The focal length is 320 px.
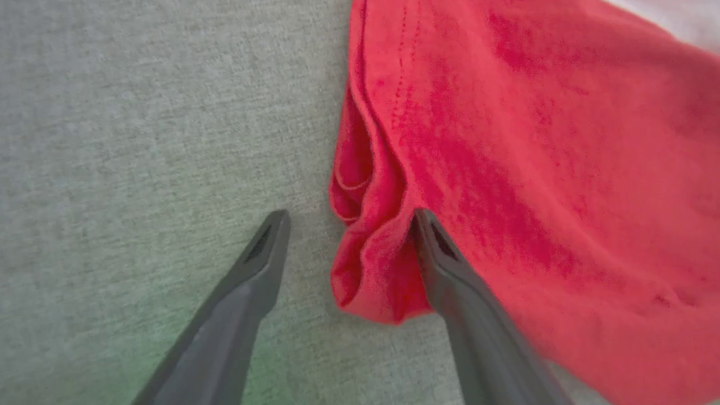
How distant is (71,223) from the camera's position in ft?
0.272

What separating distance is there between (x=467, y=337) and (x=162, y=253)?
0.276ft

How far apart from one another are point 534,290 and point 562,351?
0.021m

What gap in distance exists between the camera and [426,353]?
0.102 meters

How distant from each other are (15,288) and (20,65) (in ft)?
0.221

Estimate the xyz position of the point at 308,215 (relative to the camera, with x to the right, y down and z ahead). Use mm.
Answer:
(-16, 4, 97)

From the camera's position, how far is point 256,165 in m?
0.096

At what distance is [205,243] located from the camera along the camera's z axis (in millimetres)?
90

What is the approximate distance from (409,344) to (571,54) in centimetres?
12.1

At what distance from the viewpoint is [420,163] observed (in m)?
0.104

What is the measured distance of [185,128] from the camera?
0.093m

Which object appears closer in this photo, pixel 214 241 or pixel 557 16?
pixel 214 241

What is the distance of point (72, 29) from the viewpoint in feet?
0.293

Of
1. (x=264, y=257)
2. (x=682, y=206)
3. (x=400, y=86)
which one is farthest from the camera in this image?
(x=682, y=206)

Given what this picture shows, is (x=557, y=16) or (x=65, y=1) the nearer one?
(x=65, y=1)

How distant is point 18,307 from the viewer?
7.8 centimetres

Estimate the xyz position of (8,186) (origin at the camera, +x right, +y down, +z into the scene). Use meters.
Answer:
(-0.102, -0.004, 0.080)

